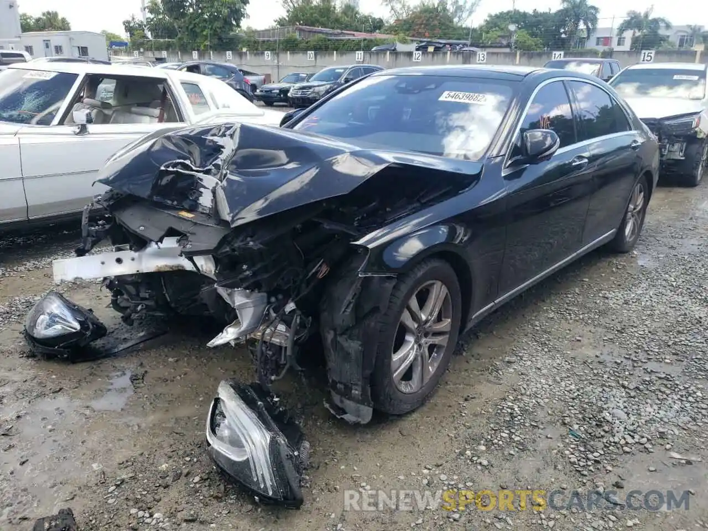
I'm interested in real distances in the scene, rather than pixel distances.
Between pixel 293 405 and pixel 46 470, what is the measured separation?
3.89 feet

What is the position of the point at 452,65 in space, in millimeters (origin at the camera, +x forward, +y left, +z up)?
(4074, -707, 1431)

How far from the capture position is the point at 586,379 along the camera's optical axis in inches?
136

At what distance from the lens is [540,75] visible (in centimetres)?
389

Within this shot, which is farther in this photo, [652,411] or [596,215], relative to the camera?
[596,215]

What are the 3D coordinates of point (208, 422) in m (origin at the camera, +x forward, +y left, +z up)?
(2.57, 0.66, -0.71)

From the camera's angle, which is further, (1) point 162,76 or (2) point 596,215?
(1) point 162,76

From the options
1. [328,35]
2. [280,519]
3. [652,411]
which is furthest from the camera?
[328,35]

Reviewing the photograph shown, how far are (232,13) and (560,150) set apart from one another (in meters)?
40.1

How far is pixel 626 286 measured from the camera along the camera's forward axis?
4.92 m

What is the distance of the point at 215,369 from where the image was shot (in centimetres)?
340

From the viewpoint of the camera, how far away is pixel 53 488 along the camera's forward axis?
2.44 metres

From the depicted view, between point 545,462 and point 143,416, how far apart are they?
2.03 metres

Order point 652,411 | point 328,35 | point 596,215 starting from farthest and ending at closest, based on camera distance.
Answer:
point 328,35
point 596,215
point 652,411

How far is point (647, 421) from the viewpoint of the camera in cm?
307

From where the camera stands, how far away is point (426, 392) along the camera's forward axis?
310 centimetres

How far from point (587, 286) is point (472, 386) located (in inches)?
83.4

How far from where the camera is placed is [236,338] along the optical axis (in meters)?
2.64

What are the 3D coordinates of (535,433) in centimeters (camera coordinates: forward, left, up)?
(294, -94, -87)

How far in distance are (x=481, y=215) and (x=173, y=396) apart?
197cm

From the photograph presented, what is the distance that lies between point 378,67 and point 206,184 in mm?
21860

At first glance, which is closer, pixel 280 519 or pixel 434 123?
pixel 280 519

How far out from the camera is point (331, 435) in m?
2.86
